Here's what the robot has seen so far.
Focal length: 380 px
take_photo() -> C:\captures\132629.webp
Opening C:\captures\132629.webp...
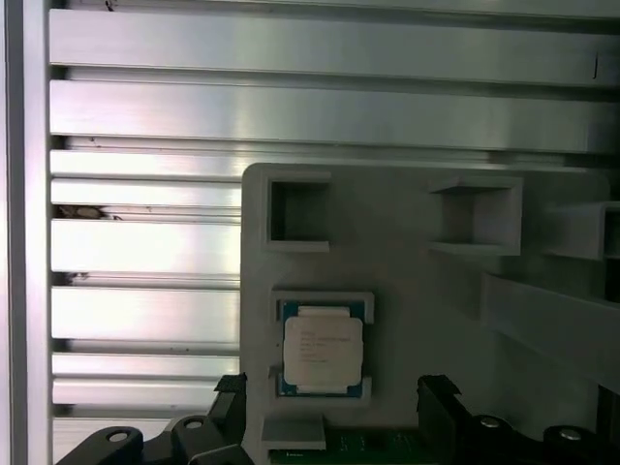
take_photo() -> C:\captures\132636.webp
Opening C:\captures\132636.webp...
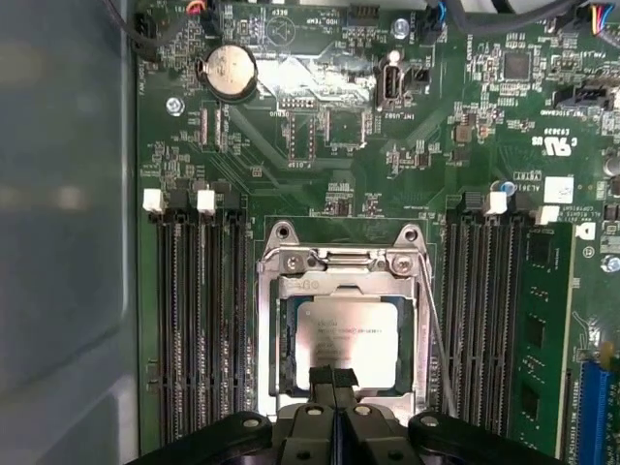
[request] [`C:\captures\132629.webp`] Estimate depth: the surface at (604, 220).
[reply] 18.6 centimeters
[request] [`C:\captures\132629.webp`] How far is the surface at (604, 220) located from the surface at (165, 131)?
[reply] 23.7 centimeters
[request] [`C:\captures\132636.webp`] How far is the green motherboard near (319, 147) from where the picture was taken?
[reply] 16.6 centimeters
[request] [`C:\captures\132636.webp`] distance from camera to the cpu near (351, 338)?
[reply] 16.4 centimeters
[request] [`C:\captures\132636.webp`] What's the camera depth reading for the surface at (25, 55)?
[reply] 9.9 centimeters
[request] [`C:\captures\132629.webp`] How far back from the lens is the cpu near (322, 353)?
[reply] 20.9 centimeters
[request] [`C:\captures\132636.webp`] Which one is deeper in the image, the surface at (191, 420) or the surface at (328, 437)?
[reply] the surface at (191, 420)
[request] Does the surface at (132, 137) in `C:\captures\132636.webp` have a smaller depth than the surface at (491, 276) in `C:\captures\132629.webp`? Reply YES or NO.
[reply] YES
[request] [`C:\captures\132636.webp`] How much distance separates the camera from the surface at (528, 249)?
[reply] 16.3 centimeters
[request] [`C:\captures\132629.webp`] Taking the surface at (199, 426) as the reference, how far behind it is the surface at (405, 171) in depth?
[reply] 12.1 centimeters
